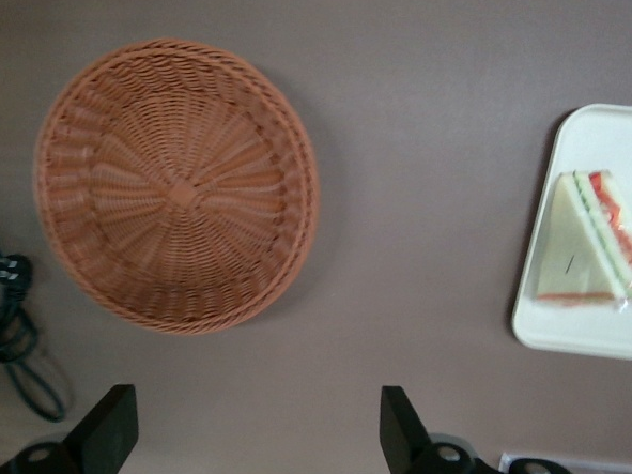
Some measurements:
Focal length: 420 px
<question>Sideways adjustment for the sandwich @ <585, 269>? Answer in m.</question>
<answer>right 0.309m</answer>
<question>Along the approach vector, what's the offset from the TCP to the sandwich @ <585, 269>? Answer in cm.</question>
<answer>around 25.4cm</answer>
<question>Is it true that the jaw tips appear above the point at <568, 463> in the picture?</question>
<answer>yes</answer>
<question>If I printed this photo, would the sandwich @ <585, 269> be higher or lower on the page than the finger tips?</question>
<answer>higher</answer>
